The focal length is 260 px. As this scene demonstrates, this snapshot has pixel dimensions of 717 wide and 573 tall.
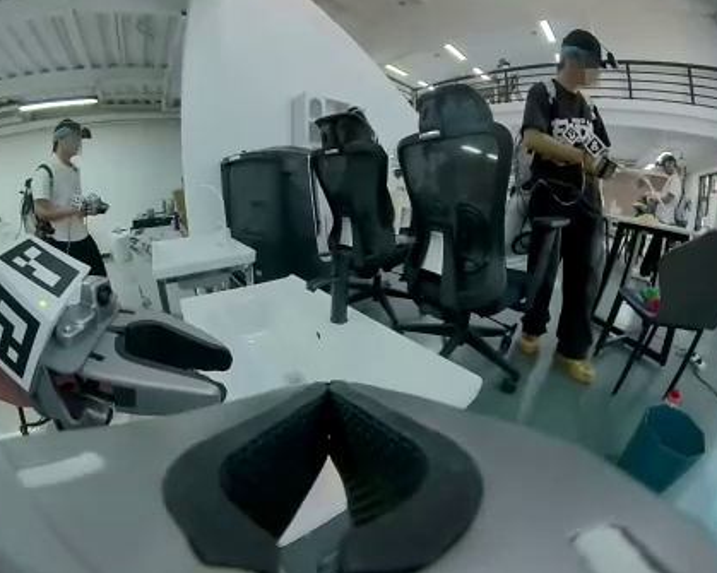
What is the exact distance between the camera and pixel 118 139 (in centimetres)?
265.9

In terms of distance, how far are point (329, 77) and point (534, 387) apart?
339.6 cm

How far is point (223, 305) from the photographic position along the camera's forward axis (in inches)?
27.01

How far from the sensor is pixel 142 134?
2.875 metres

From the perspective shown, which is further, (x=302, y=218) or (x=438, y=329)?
(x=302, y=218)

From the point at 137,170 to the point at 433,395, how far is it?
4.936 metres

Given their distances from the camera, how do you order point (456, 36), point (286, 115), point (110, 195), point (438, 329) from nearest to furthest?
point (438, 329) < point (286, 115) < point (110, 195) < point (456, 36)

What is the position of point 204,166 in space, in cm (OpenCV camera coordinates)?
(-105.1, -80.9, 146.1)

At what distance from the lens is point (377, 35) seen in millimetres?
4299

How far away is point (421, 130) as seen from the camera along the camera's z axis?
79.9 cm

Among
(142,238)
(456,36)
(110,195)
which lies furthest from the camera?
(456,36)

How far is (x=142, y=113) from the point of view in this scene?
271.9 cm

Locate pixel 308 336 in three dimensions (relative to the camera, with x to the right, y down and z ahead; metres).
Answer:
(-0.113, 0.116, 0.586)

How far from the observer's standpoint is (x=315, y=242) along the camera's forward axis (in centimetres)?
168.8

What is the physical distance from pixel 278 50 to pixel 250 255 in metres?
2.456

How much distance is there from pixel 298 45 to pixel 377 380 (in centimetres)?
328.3

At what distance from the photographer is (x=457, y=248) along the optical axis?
3.011 feet

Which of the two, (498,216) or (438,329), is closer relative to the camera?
(498,216)

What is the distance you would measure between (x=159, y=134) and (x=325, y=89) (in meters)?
2.967

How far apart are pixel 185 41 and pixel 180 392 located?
2.174 m

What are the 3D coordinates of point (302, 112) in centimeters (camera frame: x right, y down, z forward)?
(-56.9, -183.6, 230.5)

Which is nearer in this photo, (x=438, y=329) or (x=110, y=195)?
(x=438, y=329)

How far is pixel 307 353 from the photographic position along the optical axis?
53.1 cm
